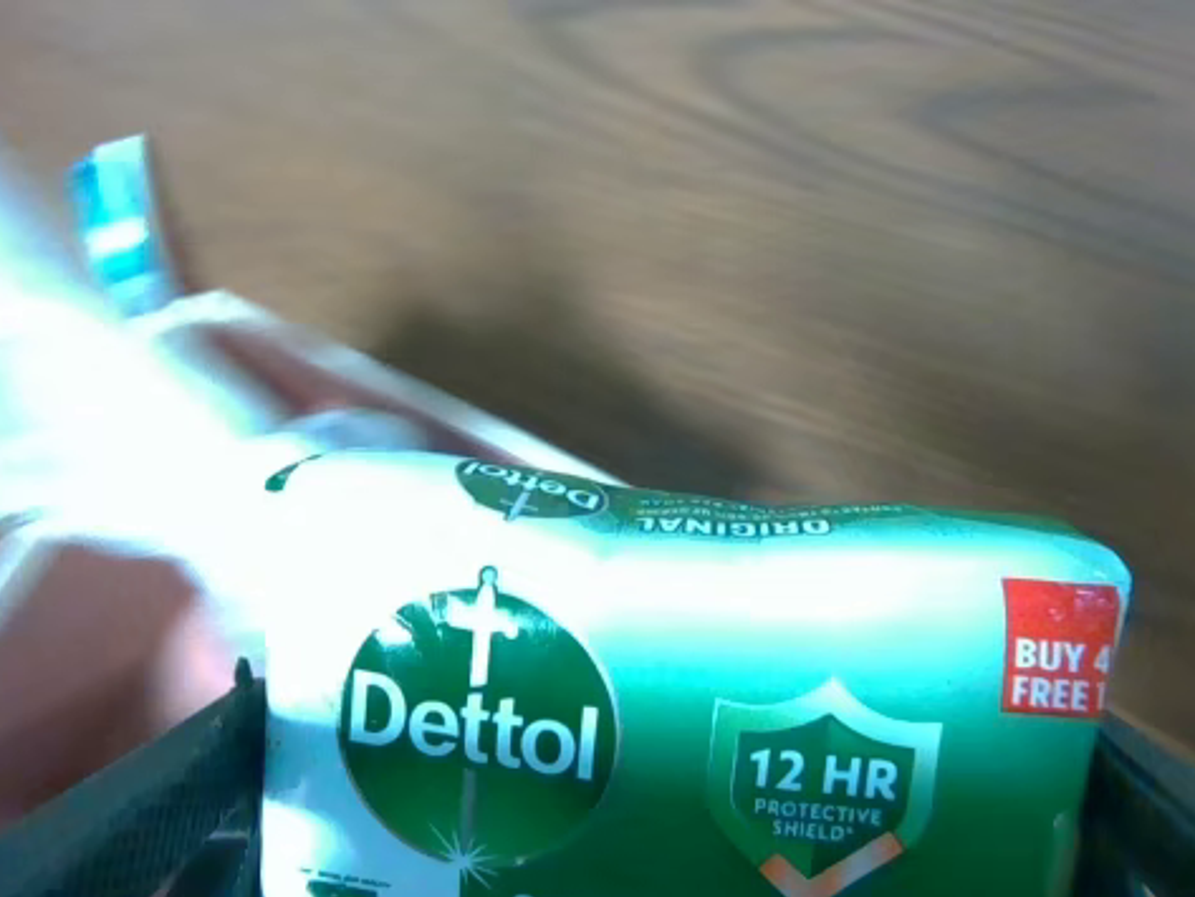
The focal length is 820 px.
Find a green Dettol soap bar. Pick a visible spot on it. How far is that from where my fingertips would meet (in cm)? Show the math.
Where the fingertips would meet: pixel (660, 752), depth ≈ 9.5 cm
Green Dettol soap bar: pixel (645, 698), depth ≈ 7.3 cm
Forward = object depth - fingertip depth = 7.3 - 9.5 = -2.2 cm
Right of the fingertips ≈ -0.1 cm
Down from the fingertips ≈ -1.3 cm
Distance = sqrt(forward^2 + right^2 + down^2) = sqrt((-2.2)^2 + (-0.1)^2 + (-1.3)^2) = 2.6 cm
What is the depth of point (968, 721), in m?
0.07
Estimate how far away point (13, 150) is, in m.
0.42
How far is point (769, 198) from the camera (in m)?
0.37
